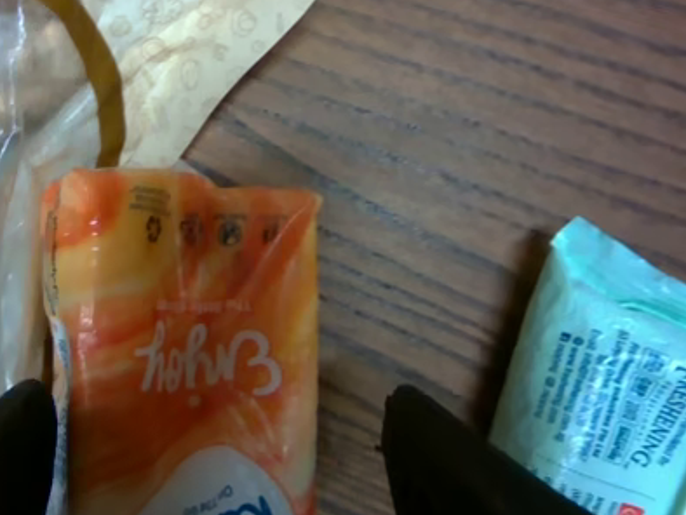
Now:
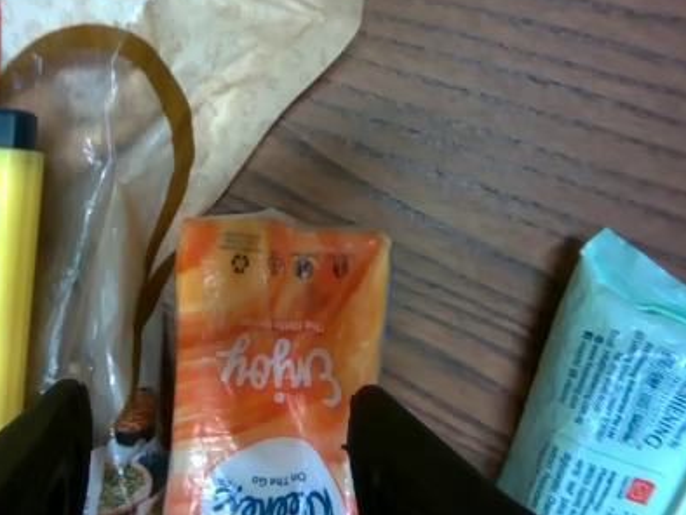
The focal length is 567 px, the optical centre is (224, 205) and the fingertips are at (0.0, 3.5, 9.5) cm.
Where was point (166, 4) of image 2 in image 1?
out of view
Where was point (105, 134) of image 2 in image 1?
[8, 96]
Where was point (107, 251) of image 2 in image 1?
[10, 249]
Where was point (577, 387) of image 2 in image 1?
[555, 397]
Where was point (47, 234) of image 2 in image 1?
out of view
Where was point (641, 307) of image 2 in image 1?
[620, 303]
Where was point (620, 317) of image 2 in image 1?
[600, 315]
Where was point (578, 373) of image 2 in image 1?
[557, 381]
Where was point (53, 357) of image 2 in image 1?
out of view
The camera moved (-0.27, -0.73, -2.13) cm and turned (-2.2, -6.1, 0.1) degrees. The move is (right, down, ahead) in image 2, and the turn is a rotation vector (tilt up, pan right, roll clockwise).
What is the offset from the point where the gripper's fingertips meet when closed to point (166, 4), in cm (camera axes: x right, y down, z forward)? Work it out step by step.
In image 1: out of view, so can't triangulate
Depth by eye ≈ 11.9 cm
Right of the camera = (x - centre x) · depth / focal length = (166 - 224) · 11.9 / 567 = -1.2 cm
Down from the camera = (y - centre y) · depth / focal length = (4 - 205) · 11.9 / 567 = -4.2 cm
Offset = (right, down, depth) - fingertips = (-1.2, -4.2, 11.9) - (0.0, 3.5, 9.5) = (-1.2, -7.7, 2.4) cm
Is that point where the fingertips would close? no
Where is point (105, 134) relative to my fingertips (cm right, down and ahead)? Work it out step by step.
In image 1: (8, 96)
Lens distortion: small
With the camera's turn undone = (8, 96) rotated by (2.2, 6.1, -0.1) degrees = (73, 78)
Shift in y = 78 - 134 = -56 px
Pixels from centre = 78 - 205 = -127 px
Depth = (focal length · move down - pixels from centre · move ahead) / shift = (567 · (-0.73) - (-127) · (-2.13)) / (-56) = (-413.91 - 270.51) / (-56) = -684.42 / (-56) = 12.2 cm
Right of the camera = (x - centre x) · depth / focal length = (105 - 224) · 12.2 / 567 = -2.6 cm
Down from the camera = (y - centre y) · depth / focal length = (134 - 205) · 12.2 / 567 = -1.5 cm
Offset = (right, down, depth) - fingertips = (-2.6, -1.5, 12.2) - (0.0, 3.5, 9.5) = (-2.6, -5.0, 2.7) cm
Is that point where the fingertips would close? no
